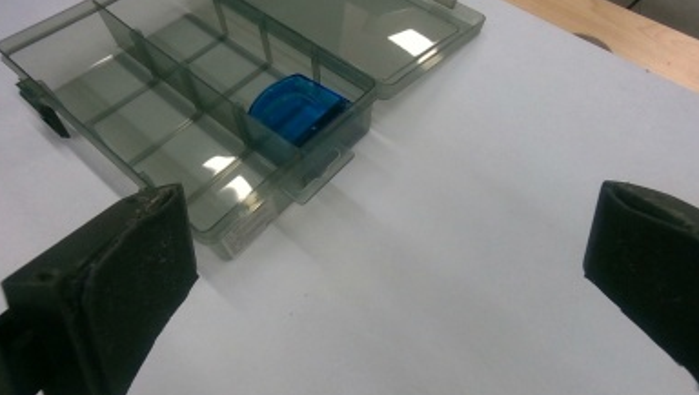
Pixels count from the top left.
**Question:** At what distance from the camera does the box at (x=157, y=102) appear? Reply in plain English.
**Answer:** The camera sees the box at (x=157, y=102) at a depth of 27.7 cm.

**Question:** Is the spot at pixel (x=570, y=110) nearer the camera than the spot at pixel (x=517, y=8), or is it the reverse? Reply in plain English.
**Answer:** Of the spot at pixel (x=570, y=110) and the spot at pixel (x=517, y=8), the camera is closer to the spot at pixel (x=570, y=110).

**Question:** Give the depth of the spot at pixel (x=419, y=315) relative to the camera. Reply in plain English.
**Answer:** Looking through the camera, the spot at pixel (x=419, y=315) is about 20.4 cm away.

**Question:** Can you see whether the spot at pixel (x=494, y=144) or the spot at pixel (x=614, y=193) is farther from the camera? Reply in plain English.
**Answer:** Given the spot at pixel (x=494, y=144) and the spot at pixel (x=614, y=193), the farther one from the lens is the spot at pixel (x=494, y=144).

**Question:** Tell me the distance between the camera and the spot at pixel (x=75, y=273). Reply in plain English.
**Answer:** In camera coordinates, the spot at pixel (x=75, y=273) has a depth of 5.6 cm.

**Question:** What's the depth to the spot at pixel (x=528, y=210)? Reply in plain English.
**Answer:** The camera is separated from the spot at pixel (x=528, y=210) by 23.6 cm.

